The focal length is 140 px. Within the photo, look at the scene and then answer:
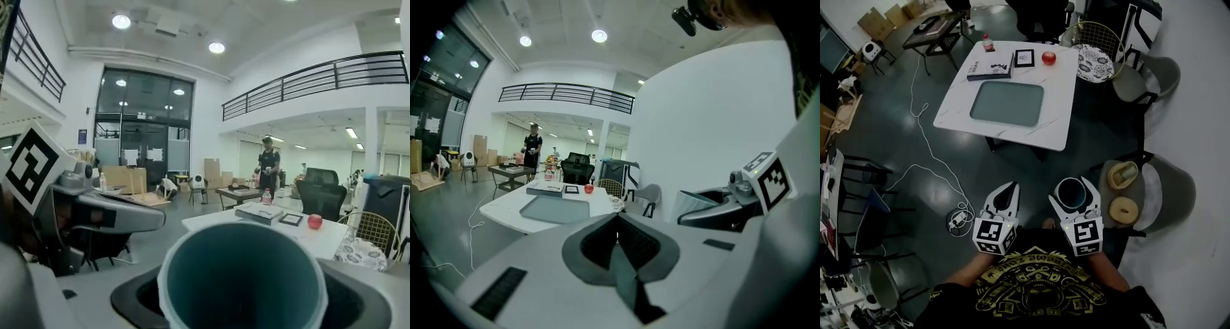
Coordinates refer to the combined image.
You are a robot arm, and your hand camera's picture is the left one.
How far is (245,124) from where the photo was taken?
4.783 meters

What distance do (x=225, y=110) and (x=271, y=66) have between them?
104.34 inches

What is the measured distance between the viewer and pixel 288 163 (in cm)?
617.6

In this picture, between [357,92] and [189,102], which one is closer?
[357,92]

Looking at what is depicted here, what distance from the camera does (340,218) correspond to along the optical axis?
98.9 cm

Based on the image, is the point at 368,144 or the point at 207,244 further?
the point at 368,144

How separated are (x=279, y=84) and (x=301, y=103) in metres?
1.170

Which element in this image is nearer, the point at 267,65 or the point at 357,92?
the point at 357,92

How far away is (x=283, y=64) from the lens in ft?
11.482

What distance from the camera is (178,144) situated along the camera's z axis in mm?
6036

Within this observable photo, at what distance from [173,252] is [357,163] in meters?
7.227

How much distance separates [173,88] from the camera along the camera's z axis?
19.185 ft

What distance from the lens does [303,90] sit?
2.893m

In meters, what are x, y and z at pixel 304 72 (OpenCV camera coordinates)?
(2.322, -2.483, 2.848)

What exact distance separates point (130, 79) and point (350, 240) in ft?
23.244

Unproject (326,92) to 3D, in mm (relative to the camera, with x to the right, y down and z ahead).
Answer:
(2436, -1696, 2272)

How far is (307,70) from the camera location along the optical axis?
2.756 metres

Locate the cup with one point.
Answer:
(240, 300)
